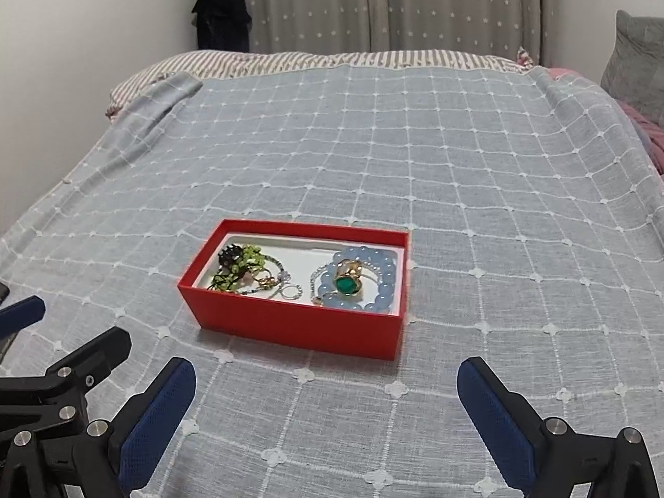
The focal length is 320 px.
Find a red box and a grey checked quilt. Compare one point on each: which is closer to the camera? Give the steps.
Red box: at (282, 322), depth ~ 23.4 cm
Grey checked quilt: at (308, 470), depth ~ 17.6 cm
Compare the depths: 17.6 < 23.4
Closer to the camera: grey checked quilt
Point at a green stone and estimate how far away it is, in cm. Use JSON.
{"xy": [348, 285], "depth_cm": 24.2}
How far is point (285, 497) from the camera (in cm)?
16.2
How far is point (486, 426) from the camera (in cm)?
8.0
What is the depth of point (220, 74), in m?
0.844
